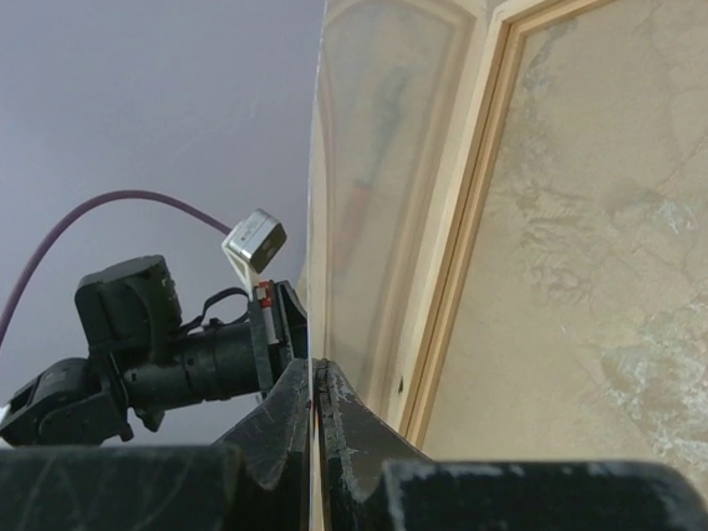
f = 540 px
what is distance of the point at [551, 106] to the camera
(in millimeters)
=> 364 millimeters
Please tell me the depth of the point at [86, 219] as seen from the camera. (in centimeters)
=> 63.2 centimeters
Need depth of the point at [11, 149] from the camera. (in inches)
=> 23.1 inches
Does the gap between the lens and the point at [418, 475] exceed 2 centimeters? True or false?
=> True
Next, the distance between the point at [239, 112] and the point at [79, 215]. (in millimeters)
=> 230 millimeters
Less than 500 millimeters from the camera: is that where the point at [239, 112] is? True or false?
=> False
